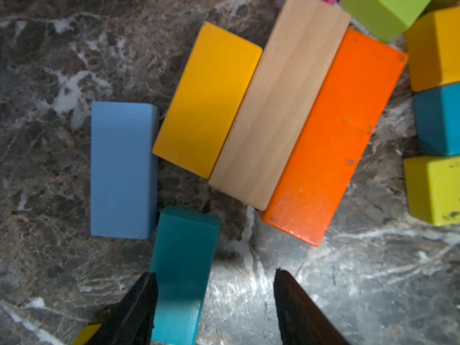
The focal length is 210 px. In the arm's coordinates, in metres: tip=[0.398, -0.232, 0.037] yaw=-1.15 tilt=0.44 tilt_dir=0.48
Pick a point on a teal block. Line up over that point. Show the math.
Teal block: pixel (182, 264)
Spot straight below the gripper: (212, 274)
Error right in the image ≈ -0.015 m
Error up in the image ≈ 0.004 m
Image right, in the arm's axes = (cos(yaw), sin(yaw)) = (cos(-1.15), sin(-1.15)) = (0.408, -0.913)
Image up, in the arm's axes = (-sin(yaw), cos(yaw)) = (0.913, 0.408)
Move = error right * image right + error up * image up = -0.015 * (0.408, -0.913) + 0.004 * (0.913, 0.408) = (-0.002, 0.015) m
Target = tip + move = (0.398, -0.232) + (-0.002, 0.015) = (0.396, -0.217) m
Length of the move = sqrt((-0.002)^2 + 0.015^2) = 0.015 m
Lined up to begin with (within 0.02 m)? 0.015 < 0.02, so yes
